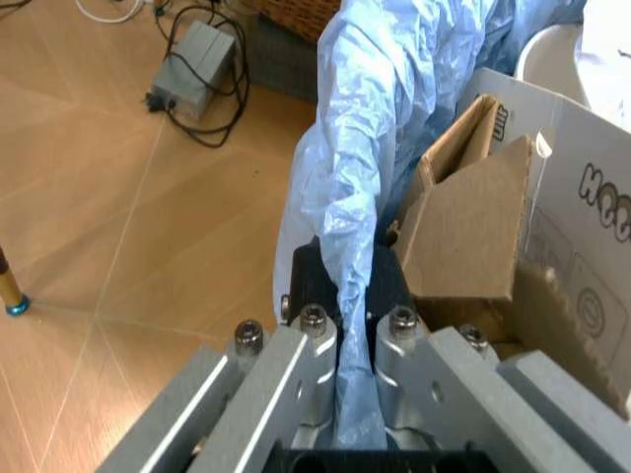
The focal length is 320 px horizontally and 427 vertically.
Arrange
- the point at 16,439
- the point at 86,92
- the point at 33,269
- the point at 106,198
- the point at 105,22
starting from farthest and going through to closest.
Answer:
the point at 105,22 > the point at 86,92 > the point at 106,198 > the point at 33,269 > the point at 16,439

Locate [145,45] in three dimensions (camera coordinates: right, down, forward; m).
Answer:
(-0.486, -0.417, 0.918)

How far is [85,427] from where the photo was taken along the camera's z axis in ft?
1.75

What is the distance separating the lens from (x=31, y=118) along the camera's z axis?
740 millimetres

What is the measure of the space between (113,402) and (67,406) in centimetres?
7.0

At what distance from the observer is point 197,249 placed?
2.326ft

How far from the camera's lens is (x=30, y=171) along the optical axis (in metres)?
0.69

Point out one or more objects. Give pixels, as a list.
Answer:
- blue plastic bag (360,198)
- printed white box (582,217)

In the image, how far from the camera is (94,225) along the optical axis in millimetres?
675

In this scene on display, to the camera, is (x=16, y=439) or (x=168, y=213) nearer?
(x=16, y=439)

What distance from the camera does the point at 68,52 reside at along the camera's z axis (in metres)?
0.84

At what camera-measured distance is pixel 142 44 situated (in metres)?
0.92

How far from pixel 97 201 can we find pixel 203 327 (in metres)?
0.33

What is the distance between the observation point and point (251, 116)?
90.5cm

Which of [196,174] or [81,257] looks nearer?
[81,257]

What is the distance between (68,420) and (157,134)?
50.6 centimetres

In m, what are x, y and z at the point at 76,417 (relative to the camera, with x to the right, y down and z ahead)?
(-0.402, 0.228, 0.537)

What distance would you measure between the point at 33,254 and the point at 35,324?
114 mm
